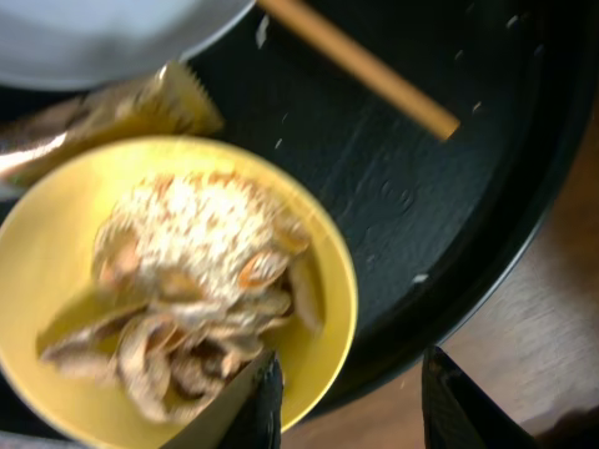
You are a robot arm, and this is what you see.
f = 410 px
Find the gripper displacement, left-right and up-down in the camera view, that aligns it with the brown-gold wrapper.
1: left 6.9 centimeters and down 4.8 centimeters 2: left 6.9 centimeters and up 4.8 centimeters 3: right 6.9 centimeters and up 4.8 centimeters 4: right 6.9 centimeters and down 4.8 centimeters
Answer: 2
Which way is the round tray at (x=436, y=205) from the fingertips, left or right, and how far?
1: left 3.9 centimeters 2: right 3.9 centimeters
Answer: 2
Relative to the gripper, how far over to the left or right is the bowl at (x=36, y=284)?
1: left 11.4 centimeters 2: right 11.4 centimeters
Answer: 1
How far should the end effector advance along its axis to be level with the round tray?
1: 10.7 centimeters 2: 44.8 centimeters 3: 91.6 centimeters 4: 21.9 centimeters
Answer: 1
After going 10 centimeters forward, am I still short of the brown-gold wrapper?
1: No 2: Yes
Answer: 1
